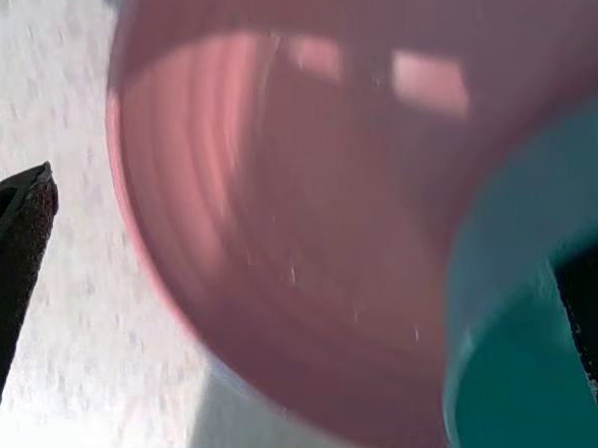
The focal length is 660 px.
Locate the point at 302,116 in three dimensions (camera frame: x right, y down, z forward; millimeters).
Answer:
(1, -25, 155)

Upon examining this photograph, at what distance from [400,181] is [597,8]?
56 mm

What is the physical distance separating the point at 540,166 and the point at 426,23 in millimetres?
38

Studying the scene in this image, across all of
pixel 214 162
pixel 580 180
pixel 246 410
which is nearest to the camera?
pixel 580 180

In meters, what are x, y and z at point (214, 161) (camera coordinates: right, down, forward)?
(-0.020, -0.015, 0.156)

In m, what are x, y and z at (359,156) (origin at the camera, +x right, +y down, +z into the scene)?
(0.014, -0.016, 0.163)

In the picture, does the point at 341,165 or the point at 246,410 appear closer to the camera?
the point at 341,165

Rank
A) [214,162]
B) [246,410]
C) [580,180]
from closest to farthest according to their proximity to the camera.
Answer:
[580,180]
[214,162]
[246,410]

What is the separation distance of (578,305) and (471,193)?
5.1 centimetres

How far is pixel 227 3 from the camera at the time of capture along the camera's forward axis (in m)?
0.13

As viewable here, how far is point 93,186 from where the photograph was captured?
184 millimetres

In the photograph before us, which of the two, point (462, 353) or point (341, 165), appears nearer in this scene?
point (462, 353)

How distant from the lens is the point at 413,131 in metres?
0.16

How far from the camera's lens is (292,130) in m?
0.16

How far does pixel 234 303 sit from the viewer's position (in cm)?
17.6

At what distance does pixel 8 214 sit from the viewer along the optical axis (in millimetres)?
111

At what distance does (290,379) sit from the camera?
18.4cm

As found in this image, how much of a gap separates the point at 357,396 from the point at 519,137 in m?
0.08

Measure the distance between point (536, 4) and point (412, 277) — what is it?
0.07 m

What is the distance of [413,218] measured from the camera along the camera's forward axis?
6.82 inches

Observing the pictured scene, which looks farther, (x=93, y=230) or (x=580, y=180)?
(x=93, y=230)

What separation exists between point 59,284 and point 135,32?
4.32 inches

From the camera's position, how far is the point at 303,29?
143 millimetres
